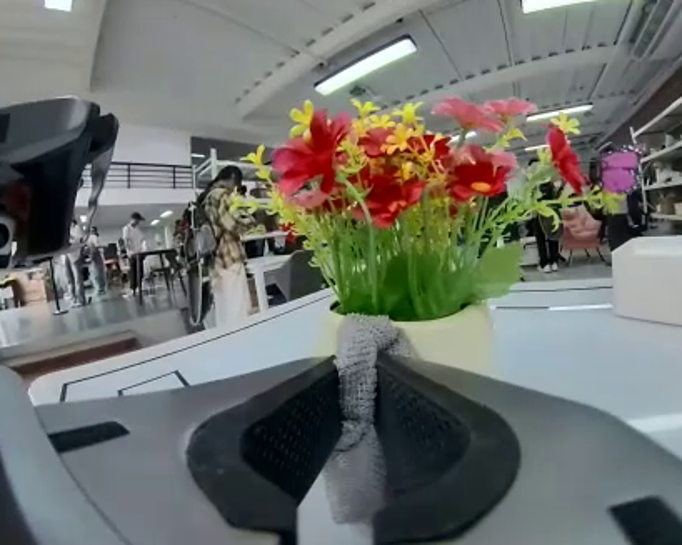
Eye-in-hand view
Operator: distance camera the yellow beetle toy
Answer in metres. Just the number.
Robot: not in view
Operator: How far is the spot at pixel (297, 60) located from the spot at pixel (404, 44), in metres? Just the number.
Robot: 1.21
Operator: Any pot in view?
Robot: yep
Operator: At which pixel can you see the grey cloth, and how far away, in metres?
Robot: (357, 414), 0.10 metres
